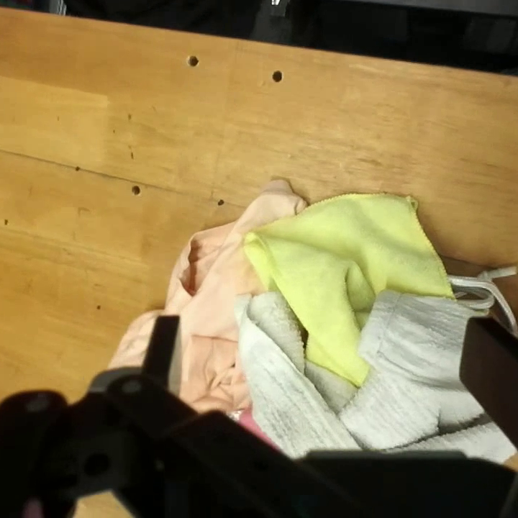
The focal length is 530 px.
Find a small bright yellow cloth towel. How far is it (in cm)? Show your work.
Position in the image: (345, 250)
Edges: (295, 314), (427, 239)
Size in the image = sqrt((427 - 295)**2 + (314 - 239)**2) = 152 px
Physical size ~ 11.8 cm
Distance = focal length * physical size / size in the image = 530 * 11.8 / 152 = 41.1 cm
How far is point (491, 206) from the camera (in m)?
0.41
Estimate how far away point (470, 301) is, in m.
0.38
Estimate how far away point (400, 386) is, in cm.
35.3
